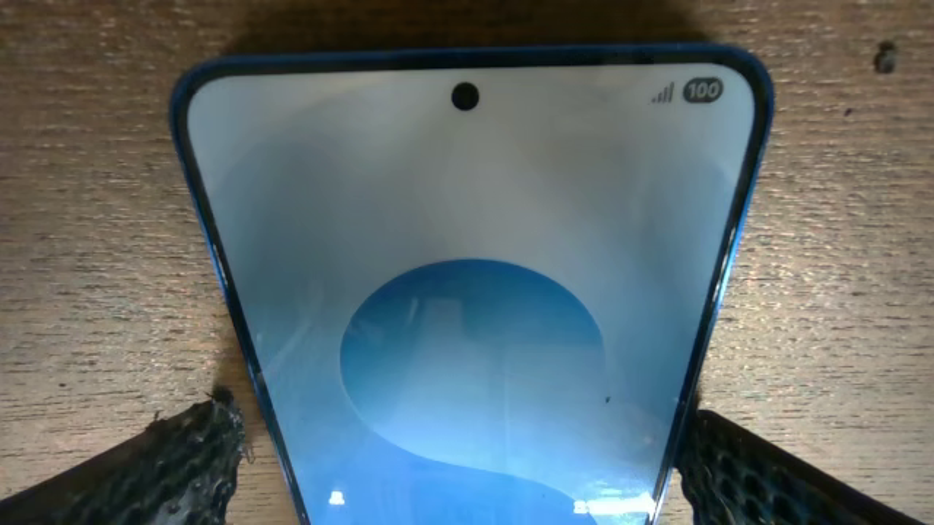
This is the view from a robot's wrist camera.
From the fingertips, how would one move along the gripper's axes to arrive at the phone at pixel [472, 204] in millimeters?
2 mm to the right, 51 mm up, 8 mm back
